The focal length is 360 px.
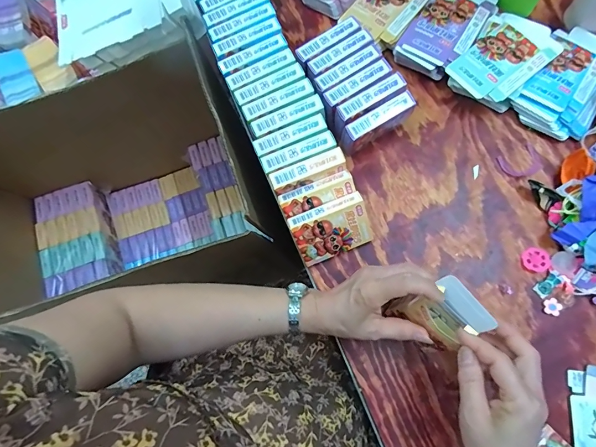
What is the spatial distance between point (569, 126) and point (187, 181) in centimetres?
83.8

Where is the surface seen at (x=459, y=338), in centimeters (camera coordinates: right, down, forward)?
(15.6, 11.0, 34.1)

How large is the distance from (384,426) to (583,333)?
26.1cm

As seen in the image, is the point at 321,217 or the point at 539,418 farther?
the point at 321,217

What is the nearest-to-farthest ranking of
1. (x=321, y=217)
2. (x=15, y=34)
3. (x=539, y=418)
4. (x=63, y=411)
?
(x=63, y=411), (x=539, y=418), (x=321, y=217), (x=15, y=34)

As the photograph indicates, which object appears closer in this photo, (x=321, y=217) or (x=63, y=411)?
(x=63, y=411)

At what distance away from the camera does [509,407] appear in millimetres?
293

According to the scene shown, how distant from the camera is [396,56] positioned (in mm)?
511

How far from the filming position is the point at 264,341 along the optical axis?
0.499 metres

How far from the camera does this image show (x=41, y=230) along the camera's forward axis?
902 mm

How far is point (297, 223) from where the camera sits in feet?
1.411

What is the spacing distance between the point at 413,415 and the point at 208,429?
0.276 meters

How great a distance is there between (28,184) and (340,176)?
2.564 ft

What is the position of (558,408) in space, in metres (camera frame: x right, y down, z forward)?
(0.304, 0.216, 0.405)

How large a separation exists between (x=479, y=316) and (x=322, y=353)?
0.752 feet

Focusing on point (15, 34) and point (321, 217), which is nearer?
point (321, 217)

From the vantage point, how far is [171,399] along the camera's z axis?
255mm

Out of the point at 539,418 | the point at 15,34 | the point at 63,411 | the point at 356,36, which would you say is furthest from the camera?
the point at 15,34

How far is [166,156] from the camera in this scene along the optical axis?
35.70 inches

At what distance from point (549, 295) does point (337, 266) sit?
26.3 centimetres

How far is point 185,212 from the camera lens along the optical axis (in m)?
0.974

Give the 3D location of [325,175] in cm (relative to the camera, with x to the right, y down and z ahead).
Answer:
(3.4, -5.9, 44.0)

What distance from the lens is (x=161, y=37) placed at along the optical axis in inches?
22.26
